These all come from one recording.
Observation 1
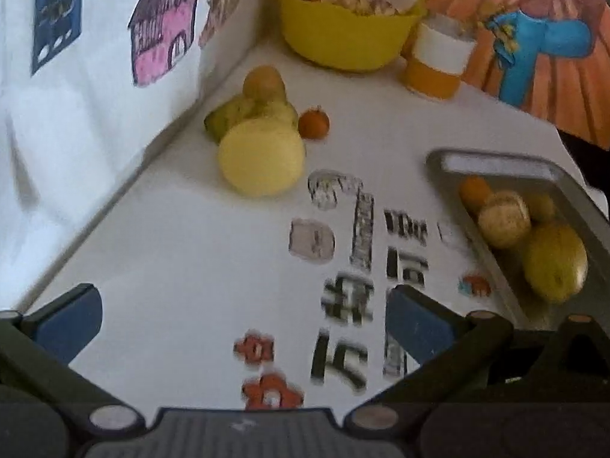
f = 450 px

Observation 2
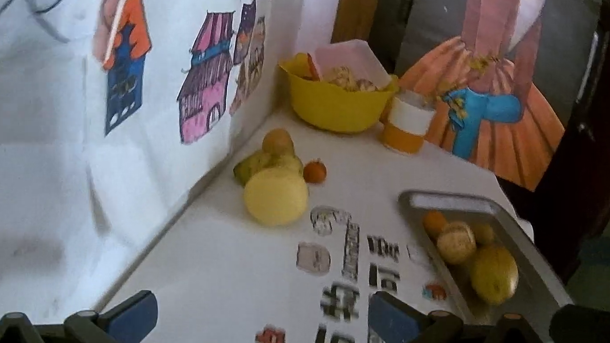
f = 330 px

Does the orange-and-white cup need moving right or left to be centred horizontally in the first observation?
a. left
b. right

a

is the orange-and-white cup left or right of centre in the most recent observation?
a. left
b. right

b

